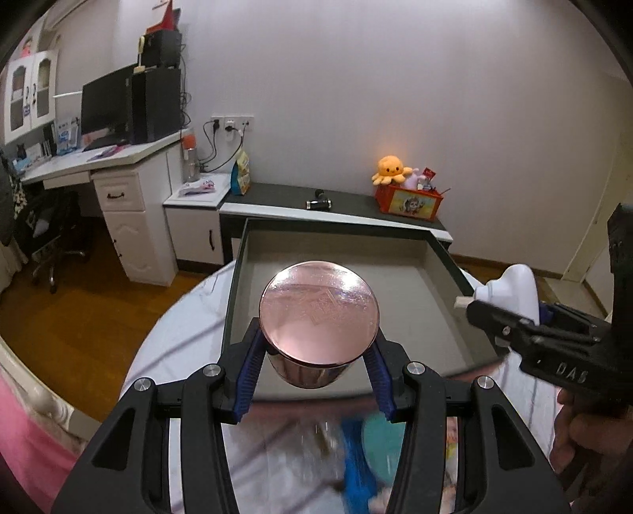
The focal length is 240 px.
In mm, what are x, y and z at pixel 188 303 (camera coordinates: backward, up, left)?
(-263, -51, 147)

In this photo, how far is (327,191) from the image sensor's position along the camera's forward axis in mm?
1346

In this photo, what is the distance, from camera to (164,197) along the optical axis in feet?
3.318

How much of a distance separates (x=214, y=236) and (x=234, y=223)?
0.134 meters

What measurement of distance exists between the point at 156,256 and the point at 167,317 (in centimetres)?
98.1

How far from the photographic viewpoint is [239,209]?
1.076 m

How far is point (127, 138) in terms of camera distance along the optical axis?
0.879m

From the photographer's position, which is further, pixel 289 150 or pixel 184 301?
pixel 289 150

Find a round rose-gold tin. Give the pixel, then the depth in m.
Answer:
[319,318], 0.087 m

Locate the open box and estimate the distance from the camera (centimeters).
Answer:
(412, 285), 33.1 centimeters

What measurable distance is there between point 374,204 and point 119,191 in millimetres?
1276

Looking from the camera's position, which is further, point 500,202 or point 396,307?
point 500,202

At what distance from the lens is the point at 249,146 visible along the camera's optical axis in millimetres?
1218

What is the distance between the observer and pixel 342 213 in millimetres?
1147

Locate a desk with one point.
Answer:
(99, 166)

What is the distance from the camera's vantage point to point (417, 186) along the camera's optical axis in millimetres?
1154

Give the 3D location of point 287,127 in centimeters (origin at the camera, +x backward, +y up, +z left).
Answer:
(-115.7, 70.2, 12.7)

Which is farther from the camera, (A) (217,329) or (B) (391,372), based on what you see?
(A) (217,329)

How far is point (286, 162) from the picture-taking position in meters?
1.277

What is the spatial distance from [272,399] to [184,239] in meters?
1.189
